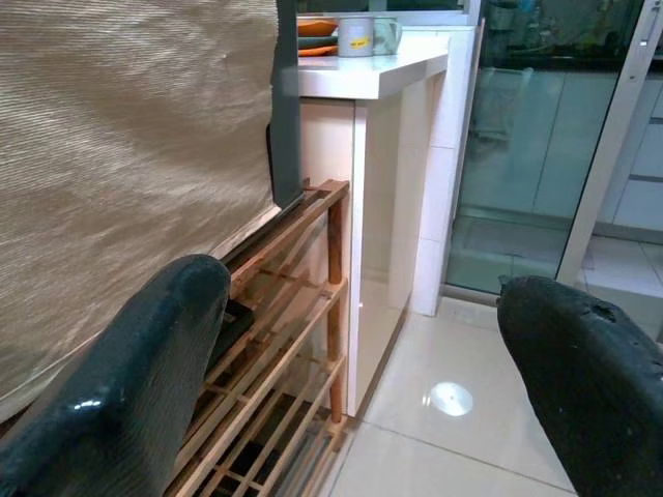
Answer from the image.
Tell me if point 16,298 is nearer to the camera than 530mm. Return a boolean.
true
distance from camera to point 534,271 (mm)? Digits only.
1183
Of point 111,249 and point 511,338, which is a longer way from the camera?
point 111,249
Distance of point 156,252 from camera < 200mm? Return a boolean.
false
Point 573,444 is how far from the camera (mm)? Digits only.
75
